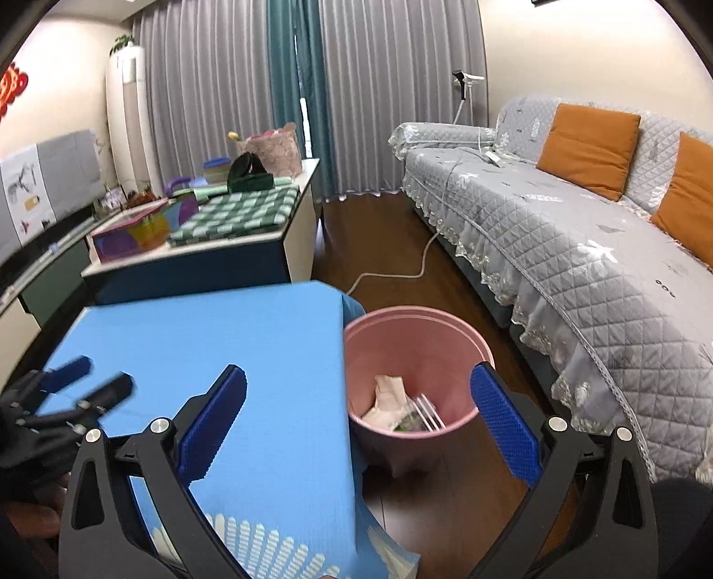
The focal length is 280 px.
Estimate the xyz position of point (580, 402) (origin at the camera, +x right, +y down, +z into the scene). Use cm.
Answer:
(39.5, 19.9, 33.9)

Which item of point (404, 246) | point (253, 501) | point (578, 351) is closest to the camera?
point (253, 501)

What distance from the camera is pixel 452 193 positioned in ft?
3.017

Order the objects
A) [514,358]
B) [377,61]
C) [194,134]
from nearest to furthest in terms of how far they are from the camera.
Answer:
1. [514,358]
2. [377,61]
3. [194,134]

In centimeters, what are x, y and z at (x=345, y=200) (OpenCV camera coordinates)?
(-8.2, -68.8, 207.6)

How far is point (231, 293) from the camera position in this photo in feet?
1.621

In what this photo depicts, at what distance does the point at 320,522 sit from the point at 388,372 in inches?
14.14

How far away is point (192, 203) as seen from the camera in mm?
619

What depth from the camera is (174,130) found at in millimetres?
1702

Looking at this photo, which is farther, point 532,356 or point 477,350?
point 532,356

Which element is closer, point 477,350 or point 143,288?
point 477,350

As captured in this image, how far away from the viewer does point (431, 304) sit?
912 mm

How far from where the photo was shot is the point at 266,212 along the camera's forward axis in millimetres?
505

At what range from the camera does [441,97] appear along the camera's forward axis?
70.57 inches

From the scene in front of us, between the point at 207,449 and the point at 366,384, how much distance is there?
47.0 centimetres

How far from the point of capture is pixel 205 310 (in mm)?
454

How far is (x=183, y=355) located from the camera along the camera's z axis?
0.364 m

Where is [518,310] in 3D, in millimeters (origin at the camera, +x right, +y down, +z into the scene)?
(391, 49, 587)

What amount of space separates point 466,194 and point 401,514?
882 millimetres

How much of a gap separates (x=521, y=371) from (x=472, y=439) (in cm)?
25.7

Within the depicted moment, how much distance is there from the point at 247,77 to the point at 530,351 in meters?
2.437

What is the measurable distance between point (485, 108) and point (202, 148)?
94.43 inches
